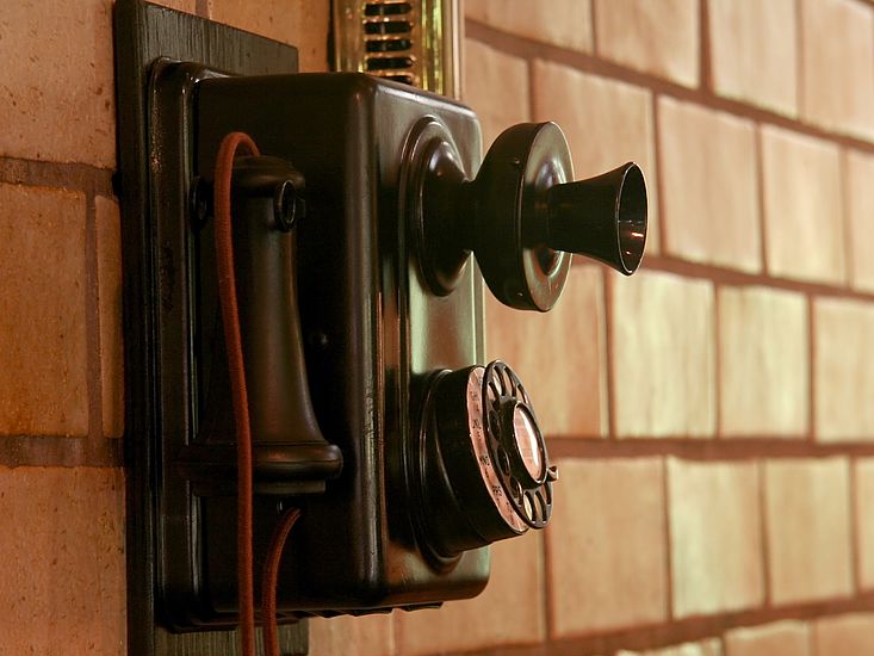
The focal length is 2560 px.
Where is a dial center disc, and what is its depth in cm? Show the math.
Location: (528, 443)
Edges: (519, 404), (538, 481)
Size in pixels = √((538 - 519)² + (481 - 404)²) = 79 px
True size ≈ 3.4 cm
Distance from the camera = focal length · true size / size in pixels = 2560 · 3.4 / 79 = 110.2 cm
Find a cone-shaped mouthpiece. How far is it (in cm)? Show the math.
Location: (601, 217)
Edges: (547, 216), (648, 220)
Size in pixels = √((648 - 547)² + (220 - 216)²) = 101 px
True size ≈ 4.2 cm
Distance from the camera = focal length · true size / size in pixels = 2560 · 4.2 / 101 = 106.5 cm
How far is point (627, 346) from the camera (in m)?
1.42
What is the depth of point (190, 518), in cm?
105.0
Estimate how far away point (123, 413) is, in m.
1.05
